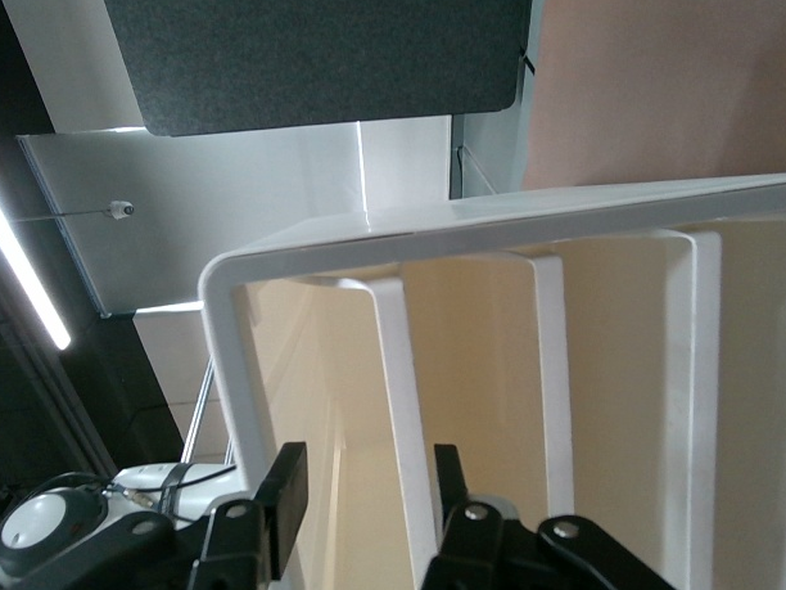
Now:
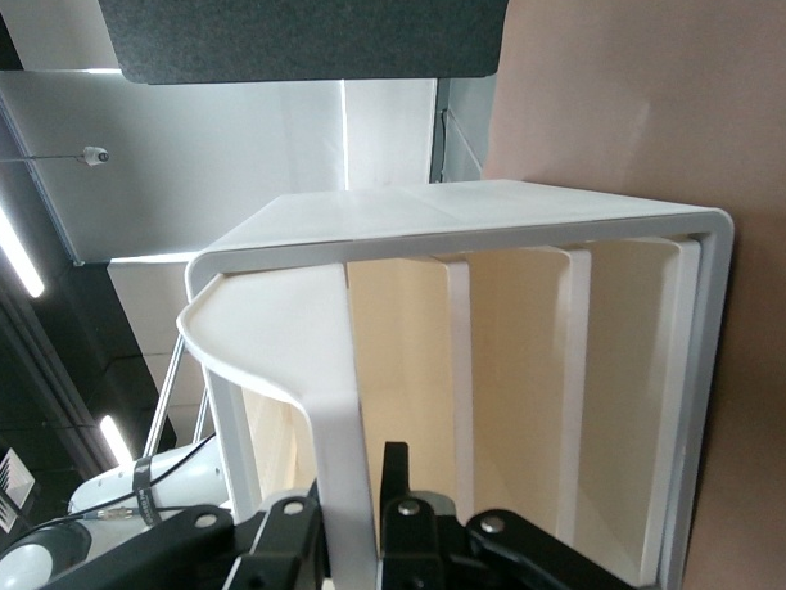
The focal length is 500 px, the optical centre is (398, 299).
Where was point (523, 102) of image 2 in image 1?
[568, 103]
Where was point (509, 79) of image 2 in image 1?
[548, 82]
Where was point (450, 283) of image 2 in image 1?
[537, 282]
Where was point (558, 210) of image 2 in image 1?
[659, 189]
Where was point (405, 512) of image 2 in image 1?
on the gripper
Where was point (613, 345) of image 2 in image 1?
[739, 356]
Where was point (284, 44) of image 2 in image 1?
[301, 90]
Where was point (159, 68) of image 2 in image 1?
[181, 121]
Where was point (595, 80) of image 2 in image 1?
[663, 58]
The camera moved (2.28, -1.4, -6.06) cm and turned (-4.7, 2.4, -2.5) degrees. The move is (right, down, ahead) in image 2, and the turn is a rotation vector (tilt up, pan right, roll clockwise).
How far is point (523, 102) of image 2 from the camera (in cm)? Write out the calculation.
Same point in image 1: (568, 103)
Lens distortion: small
Corrected for the turn = (568, 103) rotated by (4.7, -2.4, 2.5) degrees = (560, 65)
Parallax in x = 560 - 523 = 37 px
Pixels from centre = 560 - 398 = 162 px
Depth = (focal length × move right - pixels from centre × move ahead) / parallax = (500 × 2.28 - 162 × (-6.06)) / 37 = (1140 - (-981.72)) / 37 = 2121.72 / 37 = 57.3 cm
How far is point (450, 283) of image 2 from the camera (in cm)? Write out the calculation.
Same point in image 1: (537, 282)
Lens distortion: small
Corrected for the turn = (537, 282) rotated by (4.7, -2.4, 2.5) degrees = (517, 247)
Parallax in x = 517 - 450 = 67 px
Pixels from centre = 517 - 398 = 119 px
Depth = (focal length × move right - pixels from centre × move ahead) / parallax = (500 × 2.28 - 119 × (-6.06)) / 67 = (1140 - (-721.14)) / 67 = 1861.14 / 67 = 27.8 cm
